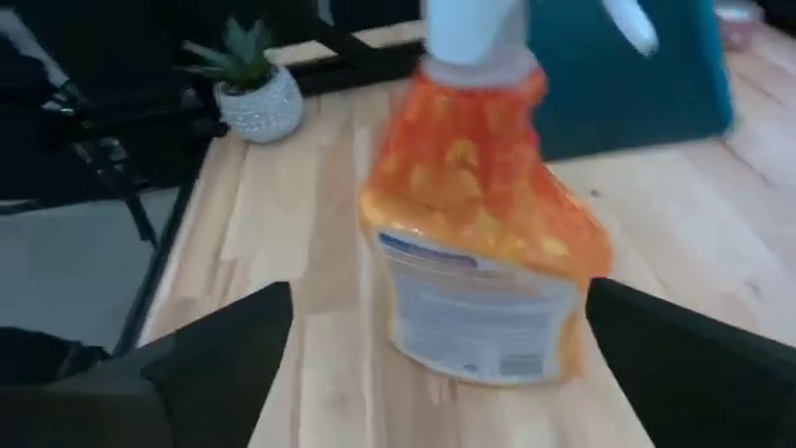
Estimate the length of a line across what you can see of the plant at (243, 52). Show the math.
Real size: about 8.5 cm
Edges: (202, 75), (270, 39)
Size in the image = sqrt((270 - 202)^2 + (75 - 39)^2) = 77 px
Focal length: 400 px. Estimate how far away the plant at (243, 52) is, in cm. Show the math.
Depth = focal length * real size / size in the image = 400 * 8.5 / 77 = 44.2 cm
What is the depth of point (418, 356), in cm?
26.6
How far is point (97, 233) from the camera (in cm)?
164.2
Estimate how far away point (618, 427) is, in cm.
23.4
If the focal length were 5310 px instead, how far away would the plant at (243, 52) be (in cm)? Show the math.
Depth = focal length * real size / size in the image = 5310 * 8.5 / 77 = 586.2 cm
